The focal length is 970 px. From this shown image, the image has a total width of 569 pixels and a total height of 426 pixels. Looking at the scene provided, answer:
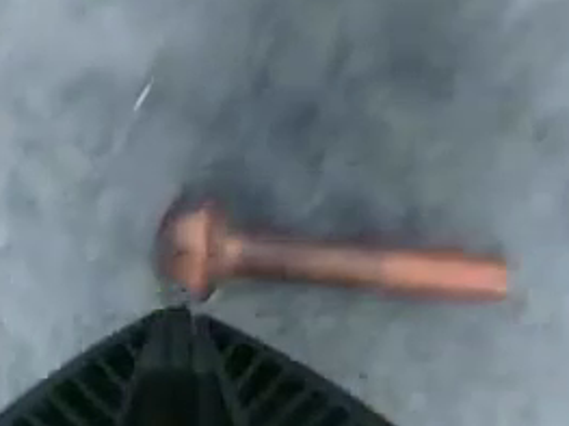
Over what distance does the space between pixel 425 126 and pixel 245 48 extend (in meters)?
0.04

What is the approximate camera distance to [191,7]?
195 mm

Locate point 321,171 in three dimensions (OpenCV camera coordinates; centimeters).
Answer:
(0.8, -0.9, 20.4)

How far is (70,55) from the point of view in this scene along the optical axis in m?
0.19

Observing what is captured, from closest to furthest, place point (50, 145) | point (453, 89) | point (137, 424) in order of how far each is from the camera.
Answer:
1. point (137, 424)
2. point (50, 145)
3. point (453, 89)

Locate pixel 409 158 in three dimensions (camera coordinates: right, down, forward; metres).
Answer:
(0.027, -0.012, 0.209)

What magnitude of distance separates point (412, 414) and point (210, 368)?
0.354 ft

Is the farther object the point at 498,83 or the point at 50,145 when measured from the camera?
the point at 498,83

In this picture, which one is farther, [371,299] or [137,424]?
[371,299]

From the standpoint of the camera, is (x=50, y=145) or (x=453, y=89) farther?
(x=453, y=89)

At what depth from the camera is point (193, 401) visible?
115mm

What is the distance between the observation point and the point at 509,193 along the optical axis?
215 mm

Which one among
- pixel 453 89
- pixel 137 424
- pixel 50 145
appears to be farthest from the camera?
pixel 453 89

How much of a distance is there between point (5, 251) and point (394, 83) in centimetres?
8.7

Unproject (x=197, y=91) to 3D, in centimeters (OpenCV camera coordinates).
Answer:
(-1.8, -2.5, 19.6)

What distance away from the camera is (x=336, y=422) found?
0.357 feet

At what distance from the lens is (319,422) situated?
10.7 centimetres

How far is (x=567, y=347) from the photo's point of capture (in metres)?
0.22

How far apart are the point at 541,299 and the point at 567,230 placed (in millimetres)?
16

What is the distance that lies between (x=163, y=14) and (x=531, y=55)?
8.1 centimetres

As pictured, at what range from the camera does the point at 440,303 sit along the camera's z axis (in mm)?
213

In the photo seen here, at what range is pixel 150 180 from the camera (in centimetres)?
19.5

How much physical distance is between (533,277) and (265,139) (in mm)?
68
